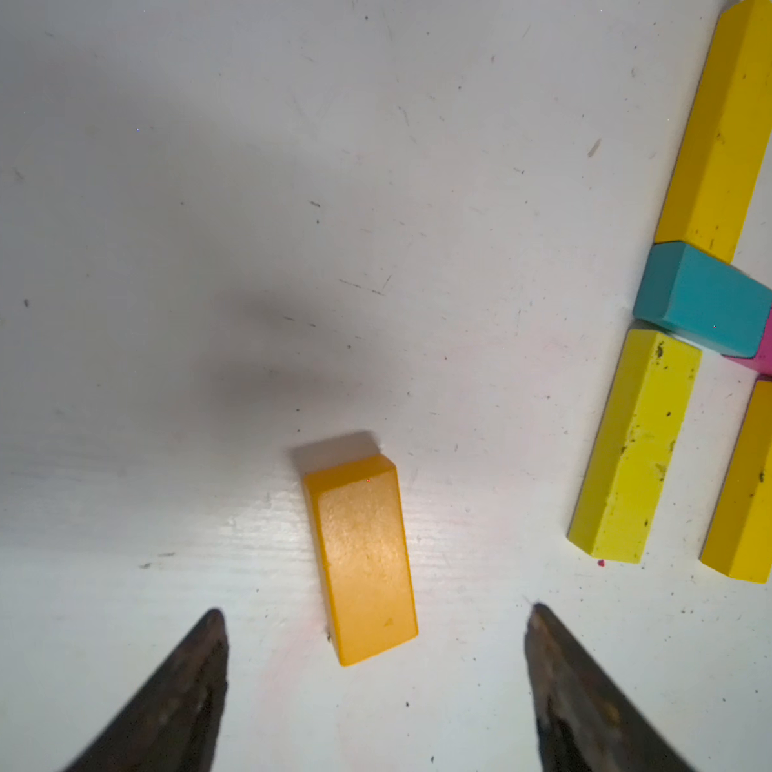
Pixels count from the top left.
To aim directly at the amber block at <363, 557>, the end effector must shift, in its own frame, down.
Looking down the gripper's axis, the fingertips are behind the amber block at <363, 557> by 3.9 cm.
